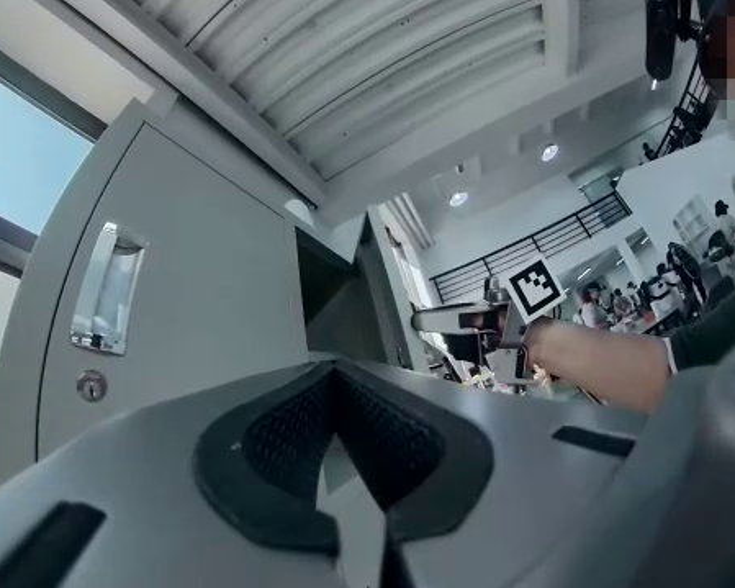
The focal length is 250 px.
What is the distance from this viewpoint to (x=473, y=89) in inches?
47.55

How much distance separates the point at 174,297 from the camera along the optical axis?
0.607 ft

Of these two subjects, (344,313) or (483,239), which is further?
(483,239)

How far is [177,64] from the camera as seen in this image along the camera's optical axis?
1.756 ft

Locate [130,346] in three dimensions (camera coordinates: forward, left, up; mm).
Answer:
(139, 175, -49)

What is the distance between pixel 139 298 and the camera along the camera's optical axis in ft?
0.505

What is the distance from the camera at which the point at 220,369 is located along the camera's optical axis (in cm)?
21.2

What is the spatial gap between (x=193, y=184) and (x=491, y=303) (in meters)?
0.399

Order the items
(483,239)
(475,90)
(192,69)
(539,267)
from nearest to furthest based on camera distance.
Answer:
(539,267) < (192,69) < (475,90) < (483,239)

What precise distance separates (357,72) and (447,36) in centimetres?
53.5

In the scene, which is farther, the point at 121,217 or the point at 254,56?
the point at 254,56

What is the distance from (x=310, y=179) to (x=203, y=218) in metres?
1.341

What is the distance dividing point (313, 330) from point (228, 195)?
0.447 metres

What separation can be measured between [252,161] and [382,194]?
2.836 feet

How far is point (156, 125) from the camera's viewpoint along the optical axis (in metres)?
0.183

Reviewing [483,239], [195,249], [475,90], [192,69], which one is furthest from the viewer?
[483,239]

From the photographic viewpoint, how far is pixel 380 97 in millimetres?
1152

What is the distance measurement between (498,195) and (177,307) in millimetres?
7578

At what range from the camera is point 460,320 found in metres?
0.321

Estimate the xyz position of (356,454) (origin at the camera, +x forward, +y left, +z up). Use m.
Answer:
(0.100, 0.003, -0.069)

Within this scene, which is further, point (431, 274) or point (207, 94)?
point (431, 274)

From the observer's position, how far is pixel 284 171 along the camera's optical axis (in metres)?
1.246

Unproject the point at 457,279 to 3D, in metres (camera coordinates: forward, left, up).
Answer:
(6.912, -2.518, 0.368)
